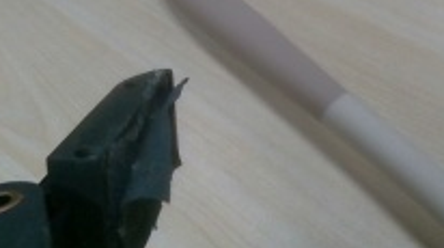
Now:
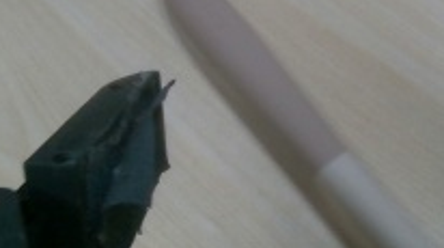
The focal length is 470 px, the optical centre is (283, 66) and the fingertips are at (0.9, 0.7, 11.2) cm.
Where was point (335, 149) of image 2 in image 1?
[337, 92]
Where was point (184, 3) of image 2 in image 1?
out of view
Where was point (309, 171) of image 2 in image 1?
[315, 114]
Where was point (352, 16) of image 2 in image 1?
out of view
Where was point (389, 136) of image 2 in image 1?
[387, 82]
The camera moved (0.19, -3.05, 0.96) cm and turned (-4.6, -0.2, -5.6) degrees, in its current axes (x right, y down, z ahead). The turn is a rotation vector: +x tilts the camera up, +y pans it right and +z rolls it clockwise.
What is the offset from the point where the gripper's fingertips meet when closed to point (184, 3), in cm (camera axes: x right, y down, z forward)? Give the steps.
In image 1: out of view, so can't triangulate
Depth ≈ 21.7 cm
Right of the camera = (x − centre x) × depth / focal length = (184 − 283) × 21.7 / 470 = -4.6 cm
Down from the camera = (y − centre y) × depth / focal length = (3 − 66) × 21.7 / 470 = -2.9 cm
Offset = (right, down, depth) − fingertips = (-4.6, -2.9, 21.7) − (0.9, 0.7, 11.2) = (-5.5, -3.6, 10.5) cm
Between the fingers? no
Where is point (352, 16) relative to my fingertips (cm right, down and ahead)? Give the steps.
In image 1: out of view, so can't triangulate
Depth ≈ 21.9 cm
Right of the camera = (x − centre x) × depth / focal length = (352 − 283) × 21.9 / 470 = 3.2 cm
Down from the camera = (y − centre y) × depth / focal length = (16 − 66) × 21.9 / 470 = -2.3 cm
Offset = (right, down, depth) − fingertips = (3.2, -2.3, 21.9) − (0.9, 0.7, 11.2) = (2.3, -3.0, 10.7) cm
Between the fingers? no
